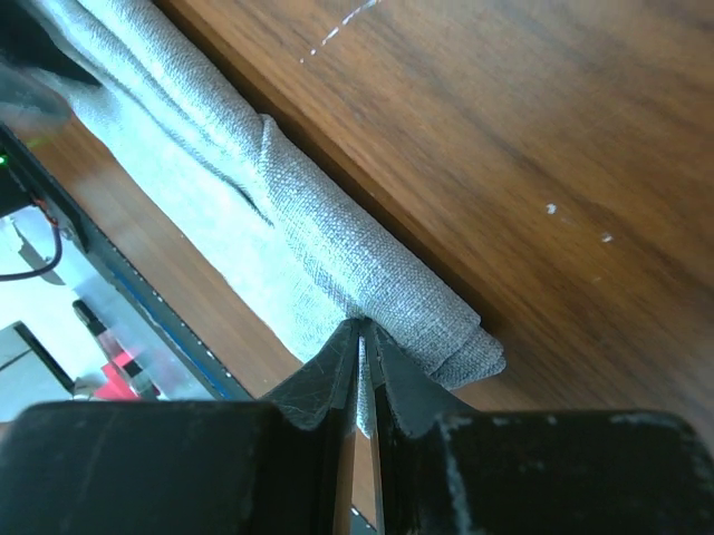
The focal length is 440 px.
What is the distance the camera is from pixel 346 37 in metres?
0.10

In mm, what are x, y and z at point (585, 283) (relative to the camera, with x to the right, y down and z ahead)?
(47, 2, 94)

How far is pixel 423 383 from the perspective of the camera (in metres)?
0.09

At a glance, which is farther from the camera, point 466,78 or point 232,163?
point 232,163

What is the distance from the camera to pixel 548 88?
0.250 ft

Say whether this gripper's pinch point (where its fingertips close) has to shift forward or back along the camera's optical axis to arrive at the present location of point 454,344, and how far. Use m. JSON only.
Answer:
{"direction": "back", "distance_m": 0.029}

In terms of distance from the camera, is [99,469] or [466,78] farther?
[466,78]

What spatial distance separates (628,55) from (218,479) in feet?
0.26

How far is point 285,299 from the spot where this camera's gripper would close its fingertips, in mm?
32

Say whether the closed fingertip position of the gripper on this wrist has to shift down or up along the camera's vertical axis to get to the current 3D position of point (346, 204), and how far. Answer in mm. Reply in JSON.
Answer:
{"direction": "up", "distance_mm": 38}

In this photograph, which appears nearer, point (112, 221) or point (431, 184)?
point (431, 184)

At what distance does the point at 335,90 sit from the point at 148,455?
98mm

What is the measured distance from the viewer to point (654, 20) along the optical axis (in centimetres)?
6.2

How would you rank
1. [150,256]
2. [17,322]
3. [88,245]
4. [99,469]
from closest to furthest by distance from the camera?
1. [99,469]
2. [150,256]
3. [88,245]
4. [17,322]

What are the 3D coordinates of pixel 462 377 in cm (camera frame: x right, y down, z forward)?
(2.8, 3.0, 12.6)

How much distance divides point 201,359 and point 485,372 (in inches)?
13.83

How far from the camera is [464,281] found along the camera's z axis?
4.68 inches

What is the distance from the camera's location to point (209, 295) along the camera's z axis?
287mm

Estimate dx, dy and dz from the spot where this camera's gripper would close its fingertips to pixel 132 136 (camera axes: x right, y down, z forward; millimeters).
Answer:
(-97, -76, 35)

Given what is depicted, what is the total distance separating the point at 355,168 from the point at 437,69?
4.0 cm

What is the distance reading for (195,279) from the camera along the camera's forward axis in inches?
11.29

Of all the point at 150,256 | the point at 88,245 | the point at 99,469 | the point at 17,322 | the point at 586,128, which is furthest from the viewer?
the point at 17,322

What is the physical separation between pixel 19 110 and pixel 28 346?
2224mm

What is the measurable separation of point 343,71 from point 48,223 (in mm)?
571

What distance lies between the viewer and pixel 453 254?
11.6cm

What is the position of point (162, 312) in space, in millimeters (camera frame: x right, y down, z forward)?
(-192, 36, 412)

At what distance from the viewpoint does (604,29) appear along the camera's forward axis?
2.60 inches
